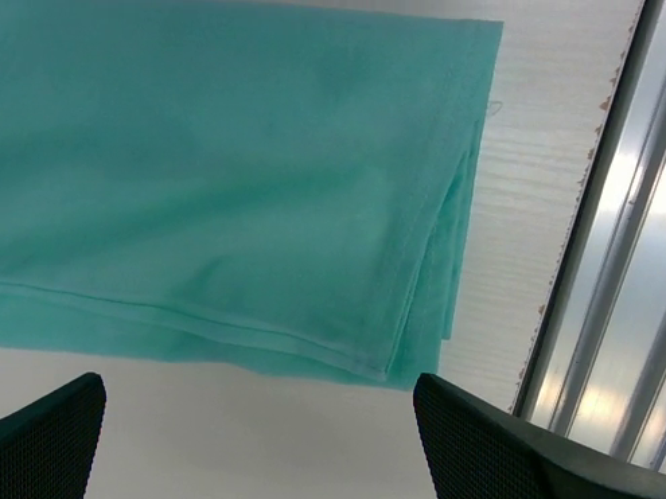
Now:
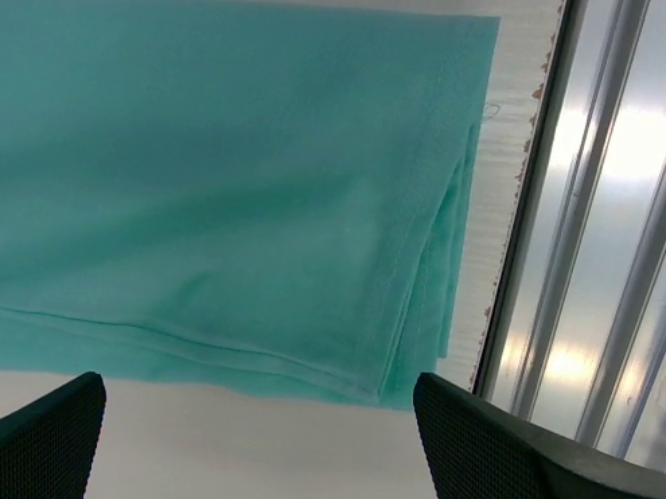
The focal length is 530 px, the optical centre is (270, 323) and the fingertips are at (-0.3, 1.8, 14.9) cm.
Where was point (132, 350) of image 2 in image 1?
[151, 329]
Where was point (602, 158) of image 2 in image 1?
[659, 172]
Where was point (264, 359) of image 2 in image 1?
[279, 338]
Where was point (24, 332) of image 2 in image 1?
[50, 311]
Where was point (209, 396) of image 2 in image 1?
[227, 378]
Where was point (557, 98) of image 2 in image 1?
[622, 112]
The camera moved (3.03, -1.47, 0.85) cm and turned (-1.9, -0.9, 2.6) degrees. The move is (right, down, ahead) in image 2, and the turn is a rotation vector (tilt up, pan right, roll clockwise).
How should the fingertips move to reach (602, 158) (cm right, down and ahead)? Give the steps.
In image 1: (659, 172)
Lens distortion: small
With the camera's turn undone = (659, 172) rotated by (1.9, 0.9, -2.6) degrees = (668, 133)
Shift in x = 668 - 602 = 66 px
Pixels from centre = 668 - 270 = 398 px
Depth = (focal length × move right - pixels from centre × move ahead) / shift = (530 × 3.03 - 398 × 0.85) / 66 = (1605.9 - 338.3) / 66 = 1267.6 / 66 = 19.2 cm
Right of the camera ≈ 12.2 cm
Down from the camera ≈ -6.1 cm
From the fingertips = (right, down, depth) - fingertips = (12.2, -6.1, 19.2) - (-0.3, 1.8, 14.9) = (12.5, -7.9, 4.3) cm
If I closed now, would that point be between the fingertips? no
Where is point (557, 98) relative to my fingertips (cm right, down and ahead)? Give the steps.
In image 1: (622, 112)
Lens distortion: small
With the camera's turn undone = (622, 112) rotated by (1.9, 0.9, -2.6) degrees = (629, 73)
Shift in x = 629 - 557 = 72 px
Pixels from centre = 629 - 270 = 359 px
Depth = (focal length × move right - pixels from centre × move ahead) / shift = (530 × 3.03 - 359 × 0.85) / 72 = (1605.9 - 305.15) / 72 = 1300.75 / 72 = 18.1 cm
Right of the camera ≈ 9.9 cm
Down from the camera ≈ -7.8 cm
From the fingertips = (right, down, depth) - fingertips = (9.9, -7.8, 18.1) - (-0.3, 1.8, 14.9) = (10.2, -9.6, 3.2) cm
If I closed now, would that point be between the fingertips? no
